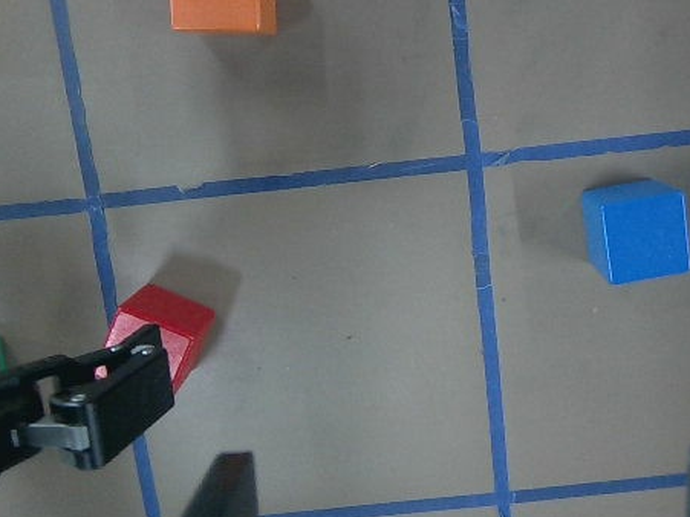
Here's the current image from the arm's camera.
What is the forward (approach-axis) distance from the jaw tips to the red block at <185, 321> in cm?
27.6 cm
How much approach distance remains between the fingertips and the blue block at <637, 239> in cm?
25.6 cm
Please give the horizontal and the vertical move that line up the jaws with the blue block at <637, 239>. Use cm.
Right by 11.6 cm; up by 1.1 cm
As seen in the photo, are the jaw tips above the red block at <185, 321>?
No
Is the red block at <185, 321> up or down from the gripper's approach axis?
Down
